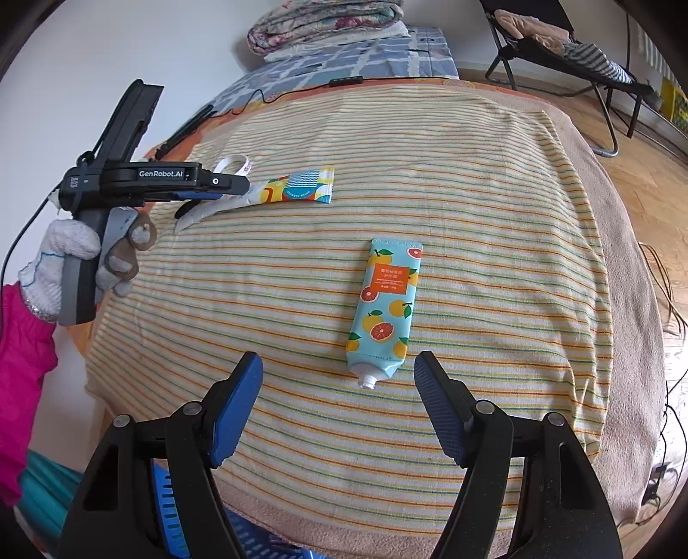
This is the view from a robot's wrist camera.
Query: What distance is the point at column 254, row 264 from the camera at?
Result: 21.5 cm, roughly.
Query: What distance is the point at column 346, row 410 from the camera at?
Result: 14.4 cm, roughly.
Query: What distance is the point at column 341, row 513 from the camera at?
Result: 11.2 cm, roughly.
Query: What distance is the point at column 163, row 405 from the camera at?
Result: 17.7 cm, roughly.
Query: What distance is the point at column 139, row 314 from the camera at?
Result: 23.4 cm, roughly.
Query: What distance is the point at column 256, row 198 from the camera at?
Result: 23.3 cm, roughly.
